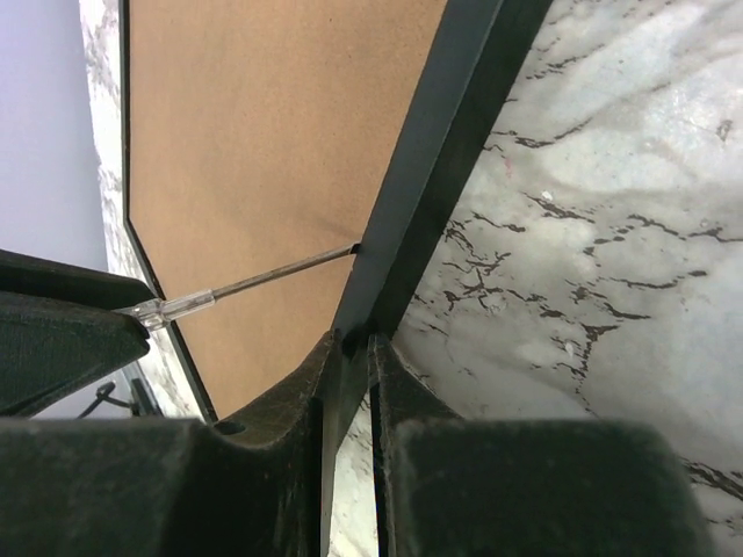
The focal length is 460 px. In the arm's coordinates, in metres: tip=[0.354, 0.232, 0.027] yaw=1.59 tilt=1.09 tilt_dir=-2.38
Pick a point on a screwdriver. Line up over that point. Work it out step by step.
Screwdriver: pixel (156, 312)
Spot straight below the gripper: (357, 341)
Gap right in the picture: about -0.021 m
Gap up in the picture: about 0.015 m
Picture right, in the arm's axes = (cos(yaw), sin(yaw)) = (cos(1.59), sin(1.59)) = (-0.019, 1.000)
Picture up, in the arm's axes = (-sin(yaw), cos(yaw)) = (-1.000, -0.019)
Move = gap right * picture right + gap up * picture up = -0.021 * (-0.019, 1.000) + 0.015 * (-1.000, -0.019) = (-0.015, -0.021) m
Target = tip + move = (0.354, 0.232) + (-0.015, -0.021) = (0.339, 0.211) m
Distance to move = sqrt((-0.015)^2 + (-0.021)^2) = 0.026 m
Lined up already (within 0.02 m)? 0.026 >= 0.02, so no
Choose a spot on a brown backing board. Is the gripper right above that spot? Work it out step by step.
Brown backing board: pixel (269, 105)
Spot straight below the gripper: (357, 341)
Gap right in the picture: about -0.065 m
Gap up in the picture: about 0.087 m
Picture right, in the arm's axes = (cos(yaw), sin(yaw)) = (cos(1.59), sin(1.59)) = (-0.019, 1.000)
Picture up, in the arm's axes = (-sin(yaw), cos(yaw)) = (-1.000, -0.019)
Move = gap right * picture right + gap up * picture up = -0.065 * (-0.019, 1.000) + 0.087 * (-1.000, -0.019) = (-0.086, -0.067) m
Target = tip + move = (0.354, 0.232) + (-0.086, -0.067) = (0.268, 0.165) m
Distance to move = sqrt((-0.086)^2 + (-0.067)^2) = 0.109 m
Lined up (within 0.02 m)? 0.109 >= 0.02, so no
